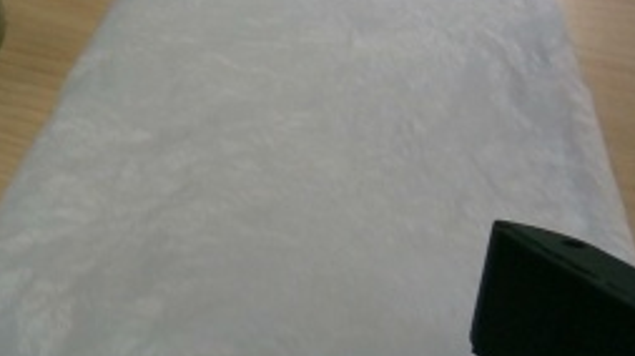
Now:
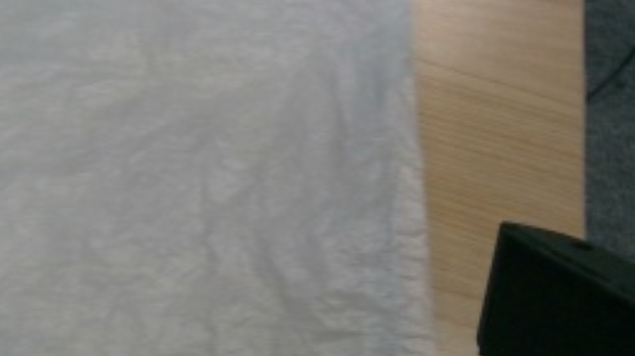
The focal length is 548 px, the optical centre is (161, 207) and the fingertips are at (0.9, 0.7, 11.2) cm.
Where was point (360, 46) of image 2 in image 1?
[519, 30]
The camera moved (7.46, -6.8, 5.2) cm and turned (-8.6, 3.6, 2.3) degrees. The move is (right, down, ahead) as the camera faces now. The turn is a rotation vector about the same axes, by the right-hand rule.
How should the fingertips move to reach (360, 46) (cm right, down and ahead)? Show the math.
Same point in image 1: (519, 30)
Lens distortion: small
Without the rotation = (519, 30) rotated by (8.6, -3.6, -2.3) degrees = (483, -71)
Shift in x = 483 - 360 = 123 px
Pixels from centre = 483 - 161 = 322 px
Depth = (focal length * move right - pixels from centre * move ahead) / shift = (548 * 7.46 - 322 * 5.2) / 123 = (4088.08 - 1674.4) / 123 = 2413.68 / 123 = 19.6 cm
Right of the camera = (x - centre x) * depth / focal length = (360 - 161) * 19.6 / 548 = 7.1 cm
Down from the camera = (y - centre y) * depth / focal length = (46 - 207) * 19.6 / 548 = -5.8 cm
Offset = (right, down, depth) - fingertips = (7.1, -5.8, 19.6) - (0.9, 0.7, 11.2) = (6.2, -6.5, 8.4) cm
Would closing now pinch that exact spot? no
